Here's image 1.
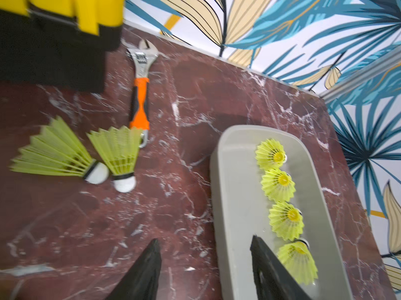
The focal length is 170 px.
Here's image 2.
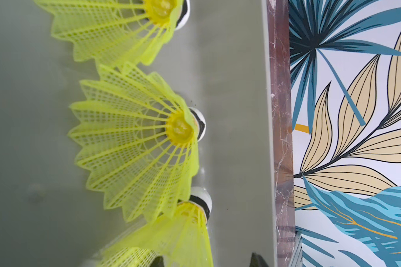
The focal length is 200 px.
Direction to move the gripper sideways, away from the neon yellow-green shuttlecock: right.
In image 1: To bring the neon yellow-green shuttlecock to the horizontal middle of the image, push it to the left.
